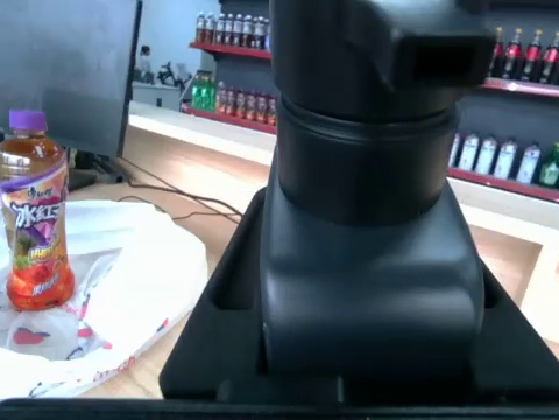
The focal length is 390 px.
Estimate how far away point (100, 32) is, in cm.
66.3
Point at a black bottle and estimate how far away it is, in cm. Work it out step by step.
Location: (552, 56)
Edge pixels: (547, 83), (558, 31)
Size in pixels = √((558 - 547)² + (83 - 31)²) = 53 px
True size ≈ 20.9 cm
Depth = focal length × true size / size in pixels = 390 × 20.9 / 53 = 153.8 cm
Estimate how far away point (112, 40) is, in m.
0.663
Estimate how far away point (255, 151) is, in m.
0.578
